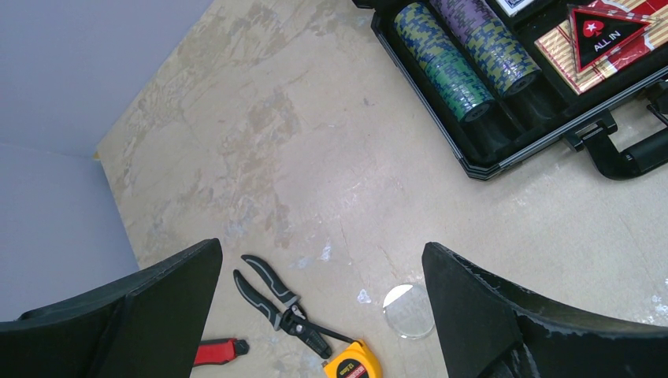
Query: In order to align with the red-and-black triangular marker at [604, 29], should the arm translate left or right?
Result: right
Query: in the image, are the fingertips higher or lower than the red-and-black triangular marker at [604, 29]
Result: lower
